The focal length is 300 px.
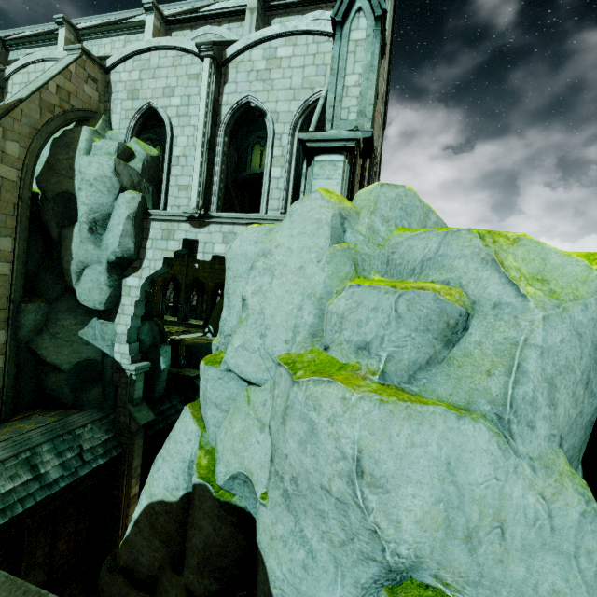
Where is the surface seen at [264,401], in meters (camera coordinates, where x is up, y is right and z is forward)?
(-1.71, -0.57, 4.96)

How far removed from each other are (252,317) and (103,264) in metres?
9.93

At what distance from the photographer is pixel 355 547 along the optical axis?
2871 mm

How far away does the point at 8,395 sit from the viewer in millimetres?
10914

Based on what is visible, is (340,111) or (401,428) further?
(340,111)

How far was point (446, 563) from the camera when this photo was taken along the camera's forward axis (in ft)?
8.92

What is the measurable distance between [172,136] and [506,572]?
49.8 ft

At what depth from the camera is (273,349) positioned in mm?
4980

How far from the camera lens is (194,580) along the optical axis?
4.96 m

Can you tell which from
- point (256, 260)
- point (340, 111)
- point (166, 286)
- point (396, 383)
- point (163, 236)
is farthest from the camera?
point (166, 286)

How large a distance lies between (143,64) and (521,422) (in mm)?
17469

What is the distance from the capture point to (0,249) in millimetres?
10258

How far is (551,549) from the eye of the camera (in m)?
2.81

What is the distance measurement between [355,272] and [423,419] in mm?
2474

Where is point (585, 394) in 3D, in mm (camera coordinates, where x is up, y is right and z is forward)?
(-1038, 3114, 3240)

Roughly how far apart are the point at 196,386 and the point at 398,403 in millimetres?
16423

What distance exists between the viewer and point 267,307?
17.1ft

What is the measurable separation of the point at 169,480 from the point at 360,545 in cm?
456

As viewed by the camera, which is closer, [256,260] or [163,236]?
[256,260]

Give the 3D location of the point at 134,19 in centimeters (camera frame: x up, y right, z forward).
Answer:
(1911, -1120, 2042)

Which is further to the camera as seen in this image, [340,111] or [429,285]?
[340,111]

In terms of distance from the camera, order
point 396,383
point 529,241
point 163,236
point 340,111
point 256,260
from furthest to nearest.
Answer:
point 163,236 → point 340,111 → point 256,260 → point 529,241 → point 396,383

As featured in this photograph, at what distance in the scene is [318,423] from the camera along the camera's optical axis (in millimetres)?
3133
